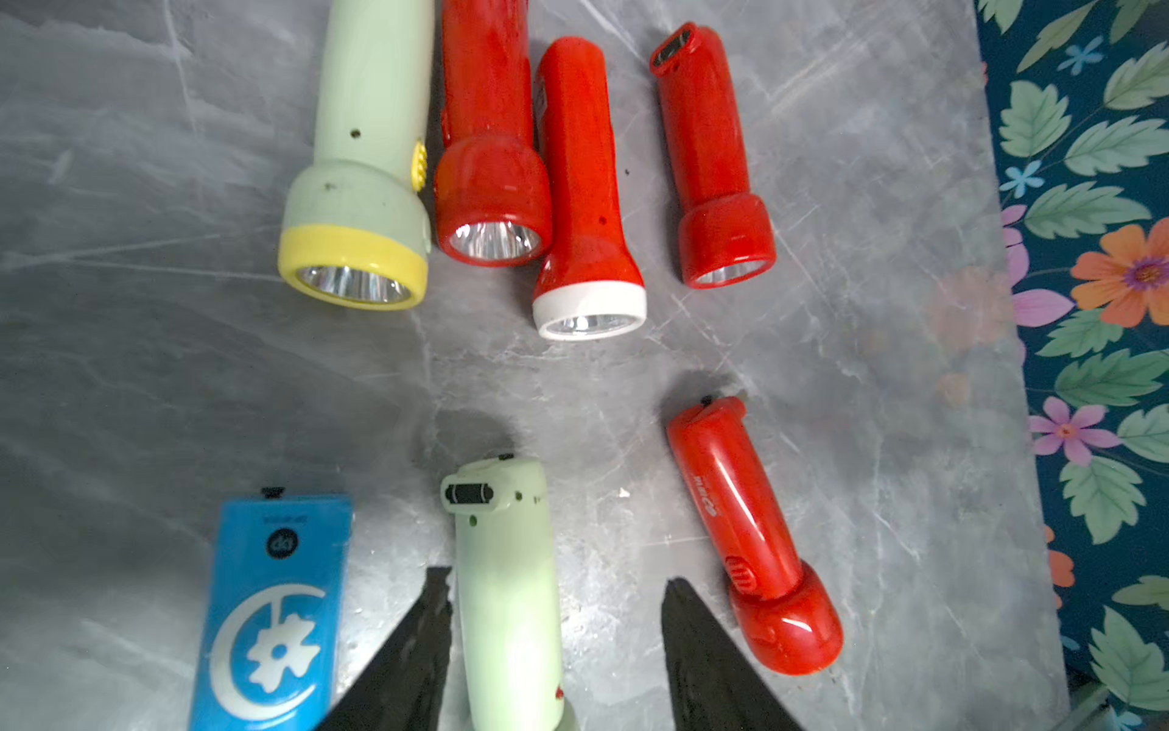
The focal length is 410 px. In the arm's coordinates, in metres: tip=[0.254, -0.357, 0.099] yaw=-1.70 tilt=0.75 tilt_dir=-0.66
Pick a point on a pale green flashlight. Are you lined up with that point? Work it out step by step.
Pale green flashlight: at (507, 571)
Going straight down, the gripper lands at: (501, 546)
Offset right in the image ≈ 0.002 m
Offset up in the image ≈ -0.008 m
Image right, in the arm's axes = (cos(yaw), sin(yaw)) = (cos(-1.70), sin(-1.70)) = (-0.129, -0.992)
Image up, in the arm's axes = (-sin(yaw), cos(yaw)) = (0.992, -0.129)
Move = offset right * image right + offset up * image up = 0.002 * (-0.129, -0.992) + (-0.008) * (0.992, -0.129) = (-0.008, -0.001) m
Target = tip + move = (0.254, -0.357) + (-0.008, -0.001) = (0.246, -0.358) m
Distance to move = sqrt((-0.008)^2 + (-0.001)^2) = 0.008 m
Lined up (within 0.02 m)? 0.008 < 0.02, so yes
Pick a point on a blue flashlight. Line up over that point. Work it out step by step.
Blue flashlight: at (272, 602)
Going straight down, the gripper lands at: (501, 546)
Offset right in the image ≈ -0.065 m
Offset up in the image ≈ -0.009 m
Image right, in the arm's axes = (cos(yaw), sin(yaw)) = (cos(-1.70), sin(-1.70)) = (-0.129, -0.992)
Image up, in the arm's axes = (-sin(yaw), cos(yaw)) = (0.992, -0.129)
Move = offset right * image right + offset up * image up = -0.065 * (-0.129, -0.992) + (-0.009) * (0.992, -0.129) = (-0.001, 0.066) m
Target = tip + move = (0.254, -0.357) + (-0.001, 0.066) = (0.253, -0.291) m
Distance to move = sqrt((-0.001)^2 + 0.066^2) = 0.066 m
Lined up before the move (within 0.02 m)? 0.066 >= 0.02, so no
